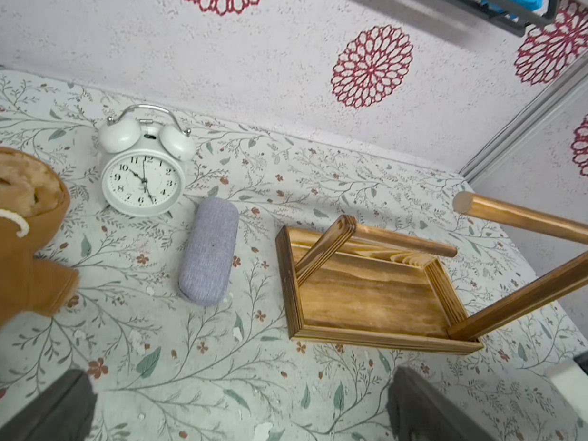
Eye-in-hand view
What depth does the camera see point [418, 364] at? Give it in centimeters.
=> 47.5 cm
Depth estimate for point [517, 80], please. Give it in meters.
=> 0.774 m
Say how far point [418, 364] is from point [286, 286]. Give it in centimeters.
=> 21.0 cm
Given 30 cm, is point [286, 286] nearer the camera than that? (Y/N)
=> N
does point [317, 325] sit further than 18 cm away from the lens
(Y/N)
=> Y
